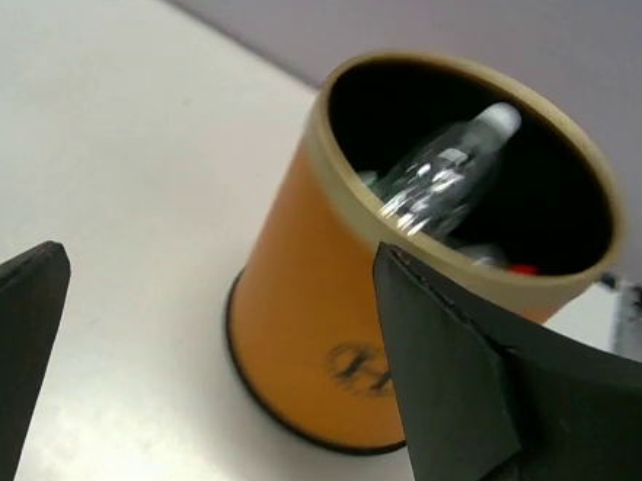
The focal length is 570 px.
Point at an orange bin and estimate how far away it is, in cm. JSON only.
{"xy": [300, 315], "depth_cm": 41.4}
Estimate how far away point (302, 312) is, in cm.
41.1
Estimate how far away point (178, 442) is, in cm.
46.6
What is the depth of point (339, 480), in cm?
47.7
